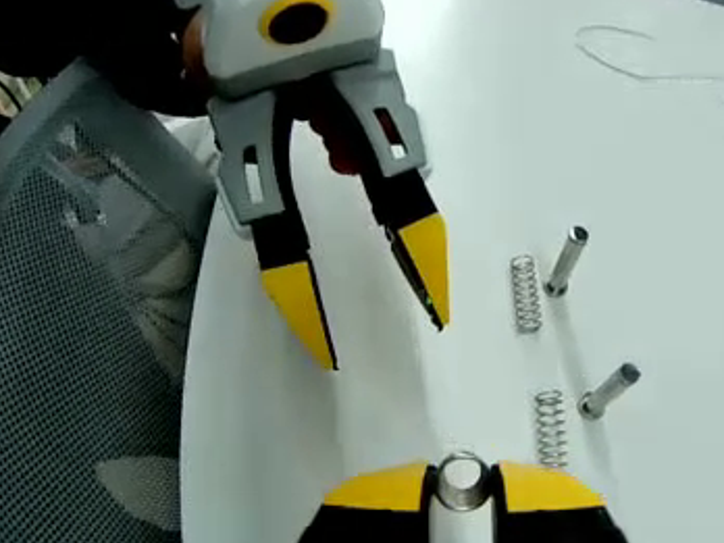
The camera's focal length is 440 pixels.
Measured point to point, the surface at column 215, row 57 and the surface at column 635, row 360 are 284 mm apart.
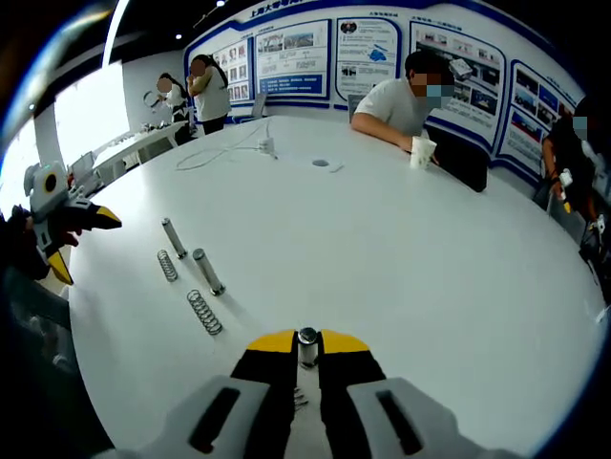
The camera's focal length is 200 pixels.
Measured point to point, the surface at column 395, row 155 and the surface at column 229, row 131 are 711 mm apart.
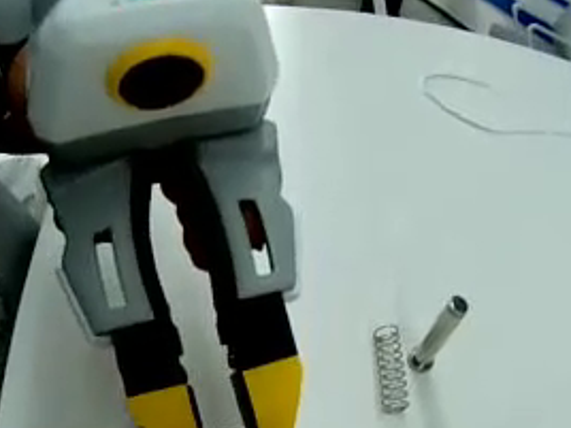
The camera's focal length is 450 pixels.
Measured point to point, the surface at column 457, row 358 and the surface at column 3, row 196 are 329 mm apart.
